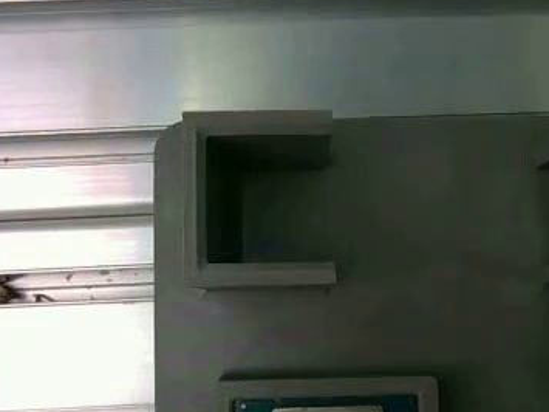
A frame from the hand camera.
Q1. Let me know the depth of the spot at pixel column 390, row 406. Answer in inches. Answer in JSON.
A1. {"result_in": 6.0}

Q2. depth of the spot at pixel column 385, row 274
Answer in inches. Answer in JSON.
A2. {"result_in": 6.6}

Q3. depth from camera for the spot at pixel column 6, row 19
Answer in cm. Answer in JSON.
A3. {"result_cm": 19.0}

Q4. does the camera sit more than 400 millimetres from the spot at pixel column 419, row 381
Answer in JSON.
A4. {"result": false}

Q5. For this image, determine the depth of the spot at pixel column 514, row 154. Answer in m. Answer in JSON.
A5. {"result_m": 0.172}

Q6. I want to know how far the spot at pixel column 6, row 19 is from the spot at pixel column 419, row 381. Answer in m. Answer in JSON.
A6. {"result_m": 0.158}

